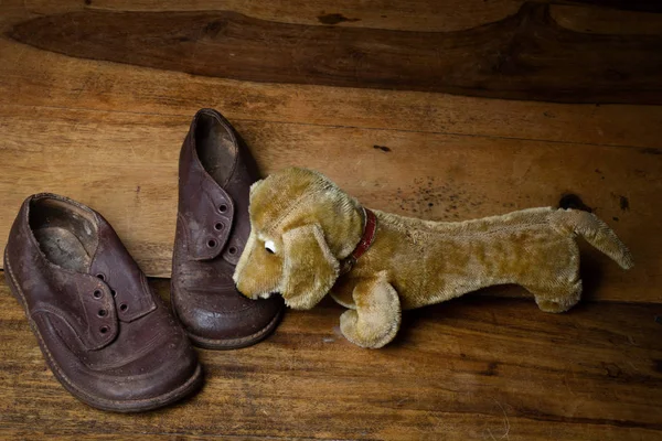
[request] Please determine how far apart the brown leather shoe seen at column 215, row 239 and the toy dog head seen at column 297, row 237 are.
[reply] 8.4 cm
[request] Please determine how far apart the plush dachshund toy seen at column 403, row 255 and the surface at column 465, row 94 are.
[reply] 21.0 cm
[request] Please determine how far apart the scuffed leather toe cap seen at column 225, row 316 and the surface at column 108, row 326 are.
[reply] 7.1 cm
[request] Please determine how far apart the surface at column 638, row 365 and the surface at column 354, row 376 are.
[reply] 18.7 cm
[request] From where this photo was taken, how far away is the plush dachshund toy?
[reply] 63.5 cm
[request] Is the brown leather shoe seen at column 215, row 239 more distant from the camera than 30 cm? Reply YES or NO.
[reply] YES
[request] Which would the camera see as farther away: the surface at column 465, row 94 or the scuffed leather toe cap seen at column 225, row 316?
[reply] the surface at column 465, row 94
